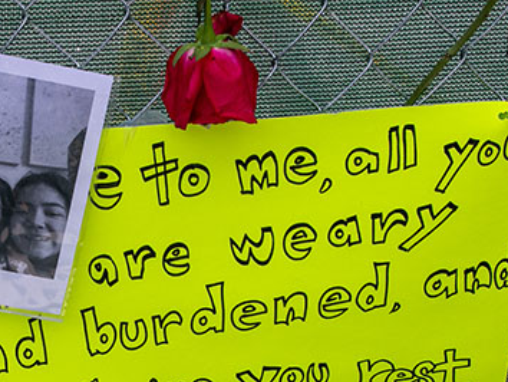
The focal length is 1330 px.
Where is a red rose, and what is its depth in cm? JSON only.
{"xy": [211, 76], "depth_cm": 100.0}
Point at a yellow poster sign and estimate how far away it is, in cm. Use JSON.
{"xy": [240, 309], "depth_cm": 117.3}
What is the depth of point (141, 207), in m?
1.124
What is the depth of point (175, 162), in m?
1.117
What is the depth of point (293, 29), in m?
1.156
